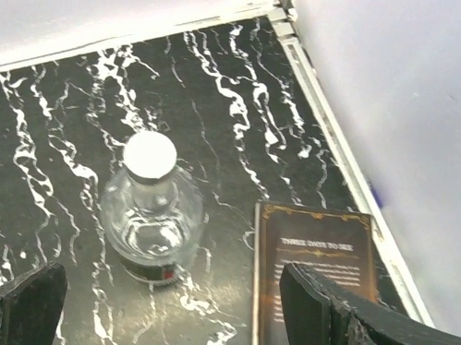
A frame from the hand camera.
tool tip to the bottle: 136 mm.
